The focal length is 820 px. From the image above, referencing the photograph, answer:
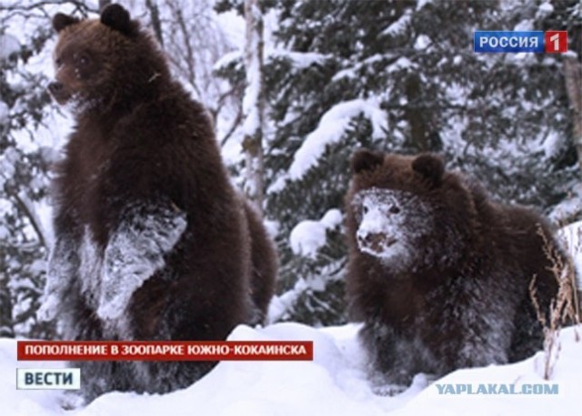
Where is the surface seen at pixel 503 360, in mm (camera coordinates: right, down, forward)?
(1033, 739, 3971)

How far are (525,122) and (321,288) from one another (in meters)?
3.74

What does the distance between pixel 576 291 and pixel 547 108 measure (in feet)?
25.4

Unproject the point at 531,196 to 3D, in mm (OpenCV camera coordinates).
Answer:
(3361, -165, 11406)

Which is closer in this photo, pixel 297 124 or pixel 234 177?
pixel 297 124

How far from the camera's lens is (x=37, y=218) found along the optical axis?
12.0 metres

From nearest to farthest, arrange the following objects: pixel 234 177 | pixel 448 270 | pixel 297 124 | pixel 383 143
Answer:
pixel 448 270
pixel 383 143
pixel 297 124
pixel 234 177

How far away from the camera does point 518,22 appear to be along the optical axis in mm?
10430

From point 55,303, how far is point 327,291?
20.6 feet

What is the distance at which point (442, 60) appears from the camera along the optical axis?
1066 centimetres

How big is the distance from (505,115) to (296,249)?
342cm

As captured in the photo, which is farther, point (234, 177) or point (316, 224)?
point (234, 177)

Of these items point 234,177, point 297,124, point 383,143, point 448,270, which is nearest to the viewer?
point 448,270

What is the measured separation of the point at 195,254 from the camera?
4273 millimetres

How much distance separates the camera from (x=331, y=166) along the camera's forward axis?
991cm

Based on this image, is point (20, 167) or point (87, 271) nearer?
point (87, 271)

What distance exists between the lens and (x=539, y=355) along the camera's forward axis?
3.24 m

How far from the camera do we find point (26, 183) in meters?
11.2

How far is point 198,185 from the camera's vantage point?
4297 mm

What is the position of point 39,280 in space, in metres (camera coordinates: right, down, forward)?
(-3.40, 0.98, 11.04)

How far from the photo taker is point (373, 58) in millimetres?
10430

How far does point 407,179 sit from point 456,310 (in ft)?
2.46

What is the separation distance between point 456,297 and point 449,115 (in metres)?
6.78
